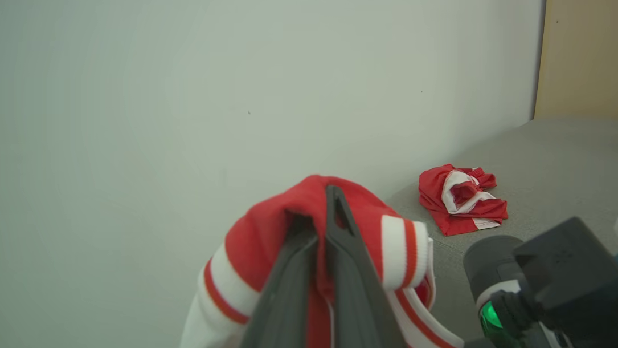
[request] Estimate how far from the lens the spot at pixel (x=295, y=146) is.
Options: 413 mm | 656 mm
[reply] 656 mm
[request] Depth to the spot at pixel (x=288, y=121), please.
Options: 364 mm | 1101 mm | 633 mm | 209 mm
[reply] 633 mm
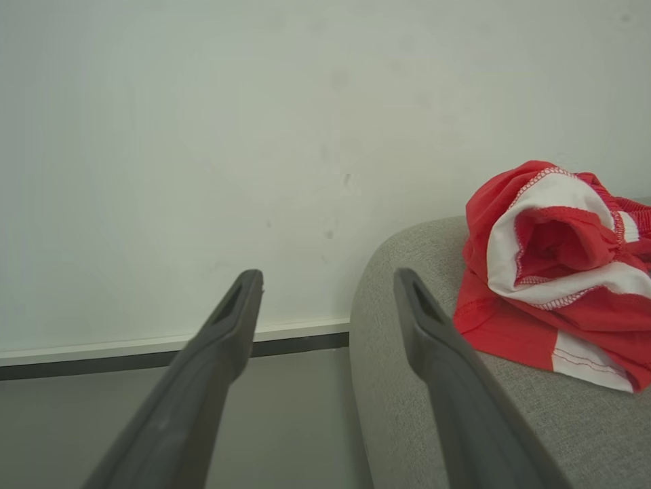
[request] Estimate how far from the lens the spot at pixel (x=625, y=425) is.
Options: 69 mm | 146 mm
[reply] 146 mm
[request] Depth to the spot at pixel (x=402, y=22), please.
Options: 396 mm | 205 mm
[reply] 396 mm
